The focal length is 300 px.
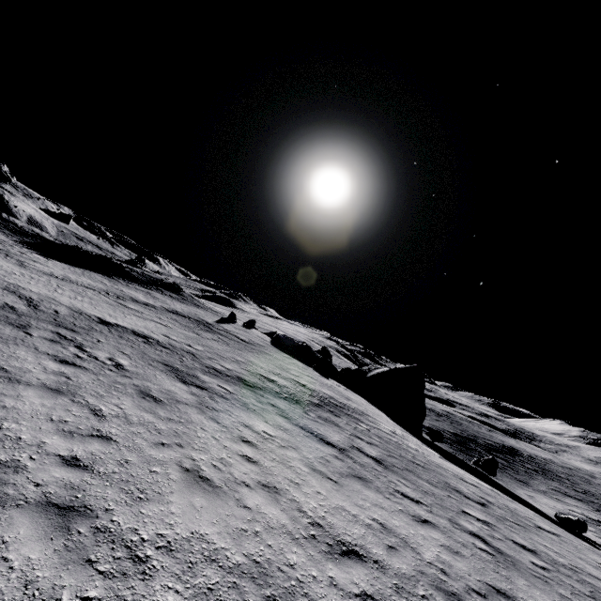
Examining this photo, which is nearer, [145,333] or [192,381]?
[192,381]

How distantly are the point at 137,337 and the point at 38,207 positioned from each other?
234 ft

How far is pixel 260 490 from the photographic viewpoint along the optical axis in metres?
7.02

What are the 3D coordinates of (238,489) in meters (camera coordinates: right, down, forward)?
(-1.39, 4.22, 6.70)

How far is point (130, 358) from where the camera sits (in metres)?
12.2

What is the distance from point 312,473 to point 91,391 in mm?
6689

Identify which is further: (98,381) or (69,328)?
(69,328)

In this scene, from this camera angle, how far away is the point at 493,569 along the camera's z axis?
7.80m

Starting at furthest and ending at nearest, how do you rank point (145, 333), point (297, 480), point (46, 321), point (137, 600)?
point (145, 333) > point (46, 321) > point (297, 480) > point (137, 600)

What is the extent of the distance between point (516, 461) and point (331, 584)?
221ft

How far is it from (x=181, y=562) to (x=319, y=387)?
63.4ft

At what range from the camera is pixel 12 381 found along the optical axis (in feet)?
23.4

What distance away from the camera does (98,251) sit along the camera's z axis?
56000 millimetres

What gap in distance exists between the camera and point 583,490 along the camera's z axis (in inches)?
1984

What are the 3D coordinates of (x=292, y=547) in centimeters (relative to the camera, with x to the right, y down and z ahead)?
(-15, 466, 568)

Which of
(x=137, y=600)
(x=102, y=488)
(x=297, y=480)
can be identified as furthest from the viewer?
(x=297, y=480)

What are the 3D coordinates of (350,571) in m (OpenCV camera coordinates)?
(0.95, 5.12, 5.68)

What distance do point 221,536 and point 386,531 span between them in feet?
14.9

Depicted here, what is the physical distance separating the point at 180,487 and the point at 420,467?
11907 millimetres

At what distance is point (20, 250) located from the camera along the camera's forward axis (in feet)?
96.8

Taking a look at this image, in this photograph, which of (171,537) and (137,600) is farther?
(171,537)

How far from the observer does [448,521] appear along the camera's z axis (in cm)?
948

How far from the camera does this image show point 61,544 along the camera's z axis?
398 cm
